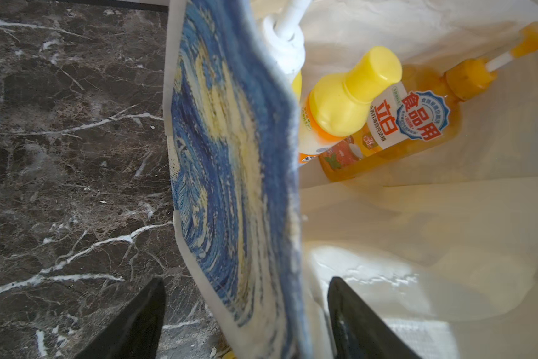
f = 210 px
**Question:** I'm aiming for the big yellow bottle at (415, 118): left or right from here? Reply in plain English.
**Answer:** Relative to my fingers, the big yellow bottle at (415, 118) is on my right.

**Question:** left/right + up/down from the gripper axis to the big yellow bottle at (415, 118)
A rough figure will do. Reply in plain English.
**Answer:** Aligning the claw with the big yellow bottle at (415, 118) in the gripper's frame takes 19 cm to the right and 3 cm up.

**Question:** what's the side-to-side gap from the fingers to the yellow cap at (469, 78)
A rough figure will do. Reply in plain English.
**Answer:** The sideways correction needed to align the end effector with the yellow cap at (469, 78) is 22 cm to the right.

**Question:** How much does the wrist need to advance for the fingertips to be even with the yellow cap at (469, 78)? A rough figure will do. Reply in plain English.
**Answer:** The yellow cap at (469, 78) lies ahead of the gripper tips, along the gripper axis, by 16 cm.

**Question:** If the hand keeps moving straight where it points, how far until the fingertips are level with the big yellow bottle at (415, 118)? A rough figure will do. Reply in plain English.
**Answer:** In the gripper's forward direction, the gap from the tips to the big yellow bottle at (415, 118) measures 17 cm.

